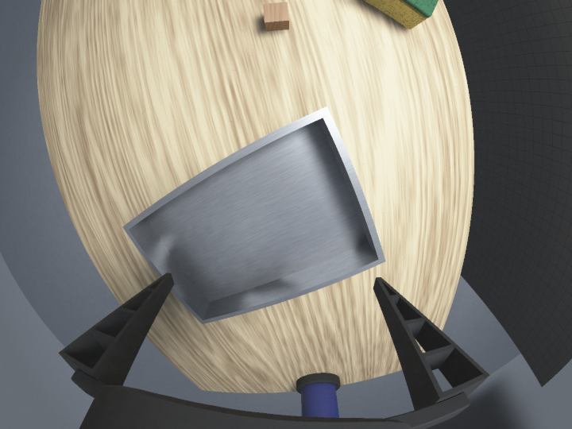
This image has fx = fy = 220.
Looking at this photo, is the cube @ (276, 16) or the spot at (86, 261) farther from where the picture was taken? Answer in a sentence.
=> Depth comparison of the cube @ (276, 16) and the spot at (86, 261): the farther is the spot at (86, 261).
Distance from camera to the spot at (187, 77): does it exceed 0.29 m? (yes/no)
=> no
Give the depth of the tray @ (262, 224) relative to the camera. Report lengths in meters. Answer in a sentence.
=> Seen from the camera, the tray @ (262, 224) lies at a depth of 0.222 m.
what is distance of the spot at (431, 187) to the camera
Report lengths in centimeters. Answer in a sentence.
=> Looking through the camera, the spot at (431, 187) is about 20.5 cm away.
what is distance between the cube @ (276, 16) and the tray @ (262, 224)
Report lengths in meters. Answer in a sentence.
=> The distance from the cube @ (276, 16) to the tray @ (262, 224) is 0.195 m.
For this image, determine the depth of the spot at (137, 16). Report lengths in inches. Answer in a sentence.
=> The camera is separated from the spot at (137, 16) by 5.2 in.
